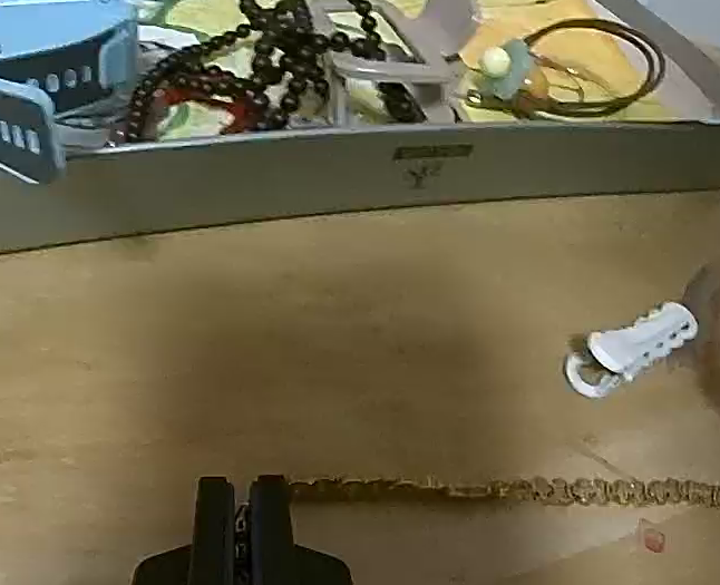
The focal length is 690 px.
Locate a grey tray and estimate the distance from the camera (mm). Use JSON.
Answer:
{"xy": [249, 191], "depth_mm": 171}

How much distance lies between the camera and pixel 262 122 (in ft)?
0.606

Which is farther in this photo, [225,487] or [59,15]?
[59,15]

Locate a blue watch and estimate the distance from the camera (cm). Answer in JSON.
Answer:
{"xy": [49, 61], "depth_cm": 14.9}

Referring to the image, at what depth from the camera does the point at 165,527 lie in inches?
4.85

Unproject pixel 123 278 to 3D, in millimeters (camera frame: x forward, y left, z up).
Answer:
(163, 59, 4)

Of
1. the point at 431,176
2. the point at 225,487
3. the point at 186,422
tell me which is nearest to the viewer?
the point at 225,487

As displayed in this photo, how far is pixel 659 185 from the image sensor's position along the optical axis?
240 millimetres

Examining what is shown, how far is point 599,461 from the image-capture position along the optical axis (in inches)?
6.16

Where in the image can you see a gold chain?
(517,493)

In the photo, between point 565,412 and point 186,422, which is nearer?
point 186,422

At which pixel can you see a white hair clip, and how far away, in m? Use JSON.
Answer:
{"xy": [634, 348], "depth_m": 0.173}

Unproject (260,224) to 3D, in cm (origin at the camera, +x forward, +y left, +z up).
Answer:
(18.6, 2.7, 1.9)

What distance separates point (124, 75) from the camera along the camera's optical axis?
180mm

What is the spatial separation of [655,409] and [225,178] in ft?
0.419

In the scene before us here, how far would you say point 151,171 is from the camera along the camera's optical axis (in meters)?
0.152

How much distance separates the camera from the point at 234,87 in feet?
0.654

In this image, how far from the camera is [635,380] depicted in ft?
0.582

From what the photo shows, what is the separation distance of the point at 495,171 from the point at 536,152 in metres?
0.014

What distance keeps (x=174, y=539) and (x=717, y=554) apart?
12.9 centimetres

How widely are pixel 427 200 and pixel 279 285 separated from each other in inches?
2.21
